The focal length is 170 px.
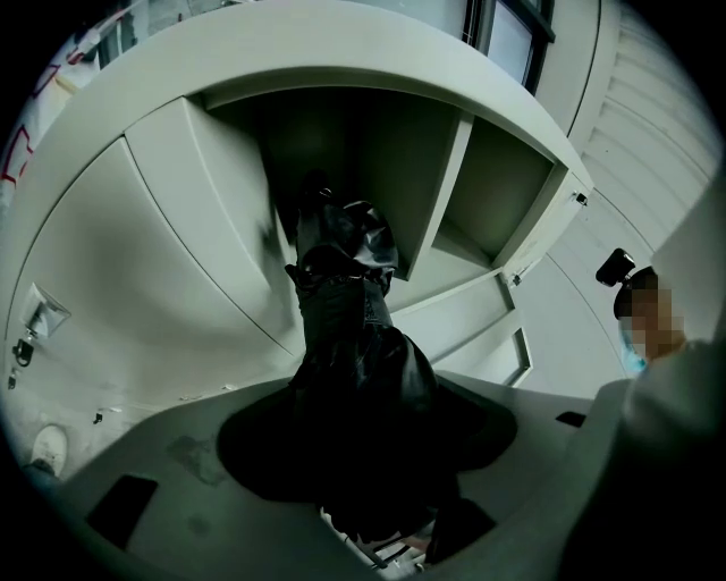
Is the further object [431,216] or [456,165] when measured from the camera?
[431,216]

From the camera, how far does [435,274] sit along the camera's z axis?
0.315 meters

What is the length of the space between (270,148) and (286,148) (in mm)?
38

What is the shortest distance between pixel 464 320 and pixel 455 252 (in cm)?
16.1

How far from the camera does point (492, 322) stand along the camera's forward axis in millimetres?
293

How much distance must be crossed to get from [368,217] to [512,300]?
1.228 feet

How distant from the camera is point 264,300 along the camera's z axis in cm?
13.2

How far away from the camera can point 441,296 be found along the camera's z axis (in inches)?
11.25

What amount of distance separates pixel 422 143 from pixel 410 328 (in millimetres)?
261

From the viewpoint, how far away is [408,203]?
0.785ft

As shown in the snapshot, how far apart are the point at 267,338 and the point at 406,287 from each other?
0.735 ft

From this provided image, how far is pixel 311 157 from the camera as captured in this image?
35.6cm

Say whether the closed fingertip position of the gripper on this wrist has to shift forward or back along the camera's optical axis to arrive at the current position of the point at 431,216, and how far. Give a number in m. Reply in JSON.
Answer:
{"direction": "forward", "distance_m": 0.093}

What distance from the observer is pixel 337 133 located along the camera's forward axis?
1.076 feet

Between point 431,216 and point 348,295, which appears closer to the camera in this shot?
point 348,295

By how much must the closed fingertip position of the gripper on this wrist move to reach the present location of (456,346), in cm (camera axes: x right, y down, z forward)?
(14.8, 4.4, 15.4)

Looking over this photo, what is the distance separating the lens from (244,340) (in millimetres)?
151

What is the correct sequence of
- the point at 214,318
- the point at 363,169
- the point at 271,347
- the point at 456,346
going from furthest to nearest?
the point at 363,169, the point at 456,346, the point at 271,347, the point at 214,318

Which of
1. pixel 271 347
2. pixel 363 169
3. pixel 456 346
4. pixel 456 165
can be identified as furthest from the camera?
pixel 363 169

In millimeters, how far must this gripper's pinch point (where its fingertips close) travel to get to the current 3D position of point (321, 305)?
58

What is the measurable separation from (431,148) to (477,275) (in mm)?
265

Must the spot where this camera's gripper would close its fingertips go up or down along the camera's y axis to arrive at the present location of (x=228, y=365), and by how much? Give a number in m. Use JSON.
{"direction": "down", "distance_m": 0.043}

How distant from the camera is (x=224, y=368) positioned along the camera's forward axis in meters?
0.172

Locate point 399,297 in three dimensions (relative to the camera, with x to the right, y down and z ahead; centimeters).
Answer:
(5.7, 1.3, 27.9)

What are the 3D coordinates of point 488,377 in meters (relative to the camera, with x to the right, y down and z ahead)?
(0.240, 0.171, 0.270)

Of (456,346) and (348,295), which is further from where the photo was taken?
(456,346)

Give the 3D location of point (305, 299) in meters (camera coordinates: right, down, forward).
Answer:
(-0.047, 0.007, 0.130)
